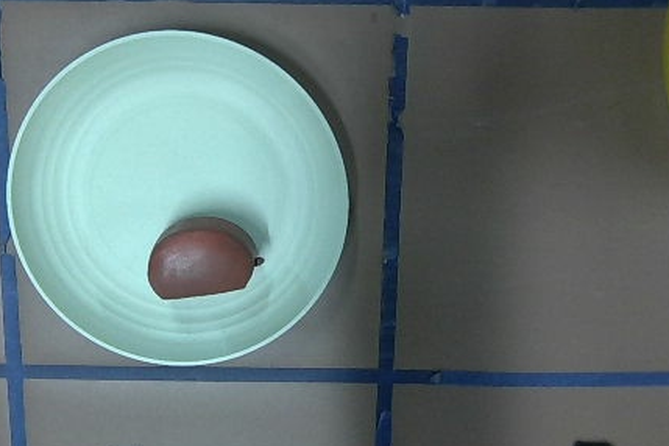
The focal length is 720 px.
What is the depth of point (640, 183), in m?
0.450
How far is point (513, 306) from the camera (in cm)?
46.7
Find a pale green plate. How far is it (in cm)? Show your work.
Position in the image: (162, 128)
Edges: (8, 198), (348, 198)
Apparent size = 348 − 8 = 340 px
Actual size ≈ 20.1 cm
Distance from the camera = focal length × actual size / apparent size = 720 × 20.1 / 340 = 42.6 cm
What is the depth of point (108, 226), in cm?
45.0
